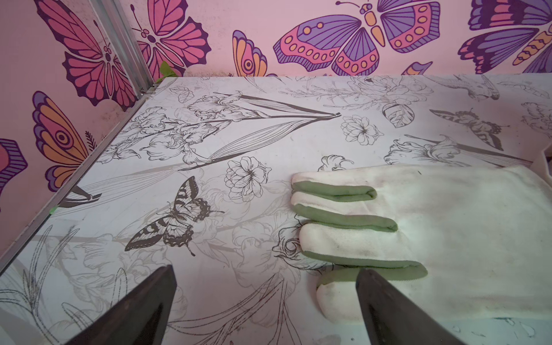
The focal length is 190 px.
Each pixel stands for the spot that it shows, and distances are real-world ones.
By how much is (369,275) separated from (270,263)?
89 mm

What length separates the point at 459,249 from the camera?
16.2 cm

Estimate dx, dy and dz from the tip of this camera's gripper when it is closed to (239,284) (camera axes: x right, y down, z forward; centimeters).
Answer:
(-2.2, 3.6, 6.1)

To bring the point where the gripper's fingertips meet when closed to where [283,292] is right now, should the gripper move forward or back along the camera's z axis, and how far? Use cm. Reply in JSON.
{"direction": "forward", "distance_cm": 5.7}

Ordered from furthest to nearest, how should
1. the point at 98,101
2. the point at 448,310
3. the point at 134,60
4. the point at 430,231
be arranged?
the point at 134,60 > the point at 98,101 > the point at 430,231 > the point at 448,310

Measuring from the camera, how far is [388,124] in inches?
11.21

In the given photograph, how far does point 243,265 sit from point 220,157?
0.131m

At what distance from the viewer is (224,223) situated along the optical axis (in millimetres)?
191

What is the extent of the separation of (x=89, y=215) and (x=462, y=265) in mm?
345

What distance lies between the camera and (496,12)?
0.341 meters

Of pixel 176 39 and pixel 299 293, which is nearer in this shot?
pixel 299 293

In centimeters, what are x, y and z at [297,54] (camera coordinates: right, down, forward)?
(6.1, -22.2, 39.7)

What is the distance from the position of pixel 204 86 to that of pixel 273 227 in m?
0.304

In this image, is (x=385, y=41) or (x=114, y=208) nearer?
(x=114, y=208)

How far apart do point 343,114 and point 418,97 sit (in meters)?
0.144

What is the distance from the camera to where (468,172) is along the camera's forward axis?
0.208 m

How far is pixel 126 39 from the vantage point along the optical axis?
0.377 metres

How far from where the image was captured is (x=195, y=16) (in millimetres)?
361

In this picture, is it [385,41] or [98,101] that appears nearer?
[98,101]

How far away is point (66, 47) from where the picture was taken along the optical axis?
11.35 inches

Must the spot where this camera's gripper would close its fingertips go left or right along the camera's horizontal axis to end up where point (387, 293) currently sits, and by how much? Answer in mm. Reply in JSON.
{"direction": "right", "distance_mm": 49}

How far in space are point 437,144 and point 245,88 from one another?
309 mm

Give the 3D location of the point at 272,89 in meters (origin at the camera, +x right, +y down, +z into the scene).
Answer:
(0.009, -0.140, 0.361)

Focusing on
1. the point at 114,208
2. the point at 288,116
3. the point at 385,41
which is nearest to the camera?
the point at 114,208

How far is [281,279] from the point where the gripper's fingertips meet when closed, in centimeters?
7.1

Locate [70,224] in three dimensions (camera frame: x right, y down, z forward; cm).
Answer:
(-20.0, 5.2, 19.6)

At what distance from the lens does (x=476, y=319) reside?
138 mm
